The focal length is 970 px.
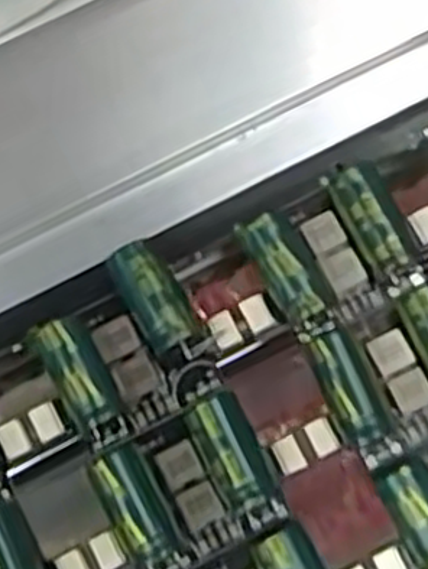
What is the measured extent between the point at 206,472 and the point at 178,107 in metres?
0.268

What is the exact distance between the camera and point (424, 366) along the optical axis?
17.2cm

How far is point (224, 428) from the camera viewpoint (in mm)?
170

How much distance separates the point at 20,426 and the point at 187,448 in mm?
31

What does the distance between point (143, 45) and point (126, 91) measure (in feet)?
0.069

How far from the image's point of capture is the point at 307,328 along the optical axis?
6.83 inches

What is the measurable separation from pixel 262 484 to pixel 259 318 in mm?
31

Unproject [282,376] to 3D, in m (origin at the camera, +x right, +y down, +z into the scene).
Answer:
(0.013, 0.018, 0.187)

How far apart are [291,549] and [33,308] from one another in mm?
71

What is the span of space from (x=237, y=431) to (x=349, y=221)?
43mm

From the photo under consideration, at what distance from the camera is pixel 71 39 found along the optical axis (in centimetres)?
41.6

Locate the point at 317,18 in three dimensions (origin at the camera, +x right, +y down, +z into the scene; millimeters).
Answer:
(43, -111, 403)

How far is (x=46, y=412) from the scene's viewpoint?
177mm

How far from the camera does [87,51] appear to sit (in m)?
0.416

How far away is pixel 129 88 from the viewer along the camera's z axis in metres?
0.417

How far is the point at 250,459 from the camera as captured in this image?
0.169 meters

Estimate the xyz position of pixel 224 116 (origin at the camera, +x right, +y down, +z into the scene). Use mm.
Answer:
(5, -72, 417)

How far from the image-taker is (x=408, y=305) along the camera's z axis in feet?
0.566
